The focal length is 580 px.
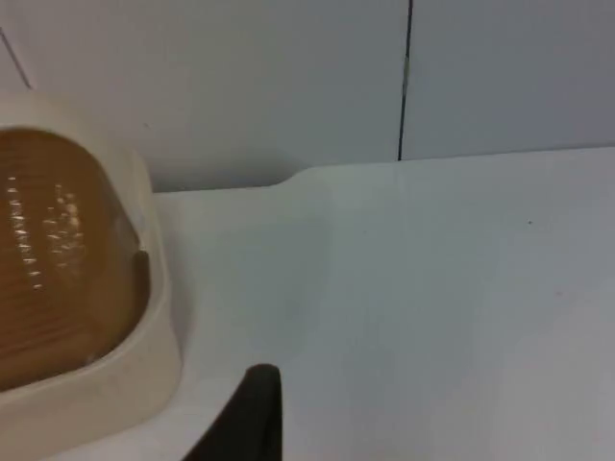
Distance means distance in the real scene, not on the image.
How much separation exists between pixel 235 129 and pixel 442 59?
9.26 inches

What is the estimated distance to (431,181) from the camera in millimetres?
680

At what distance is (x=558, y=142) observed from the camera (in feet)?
2.276

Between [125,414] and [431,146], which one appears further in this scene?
[431,146]

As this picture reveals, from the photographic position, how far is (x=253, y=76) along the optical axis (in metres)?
0.613

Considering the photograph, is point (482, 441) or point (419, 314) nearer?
point (482, 441)

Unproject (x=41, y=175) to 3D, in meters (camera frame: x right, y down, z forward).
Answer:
(-0.175, -0.047, 0.390)

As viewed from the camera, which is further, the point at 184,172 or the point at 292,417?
the point at 184,172

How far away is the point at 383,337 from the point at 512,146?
305mm

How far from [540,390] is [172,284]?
36.5cm

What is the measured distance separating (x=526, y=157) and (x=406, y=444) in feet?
1.261

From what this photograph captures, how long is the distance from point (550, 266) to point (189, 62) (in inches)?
16.43

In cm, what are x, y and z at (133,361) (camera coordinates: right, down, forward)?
(-12.5, 8.3, 42.3)

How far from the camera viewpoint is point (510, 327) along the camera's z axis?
0.547 metres

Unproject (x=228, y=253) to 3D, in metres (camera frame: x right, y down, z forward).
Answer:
(-0.084, 0.007, 0.631)

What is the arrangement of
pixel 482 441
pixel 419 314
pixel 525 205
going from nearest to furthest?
pixel 482 441 < pixel 419 314 < pixel 525 205

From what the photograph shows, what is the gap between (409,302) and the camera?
574 mm

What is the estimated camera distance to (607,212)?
2.069 ft

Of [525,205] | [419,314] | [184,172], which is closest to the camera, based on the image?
[419,314]

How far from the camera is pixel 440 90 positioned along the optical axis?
0.632 meters

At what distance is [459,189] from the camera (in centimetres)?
66.8

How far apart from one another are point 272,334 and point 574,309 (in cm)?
28.5

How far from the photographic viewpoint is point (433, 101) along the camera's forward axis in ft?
2.109
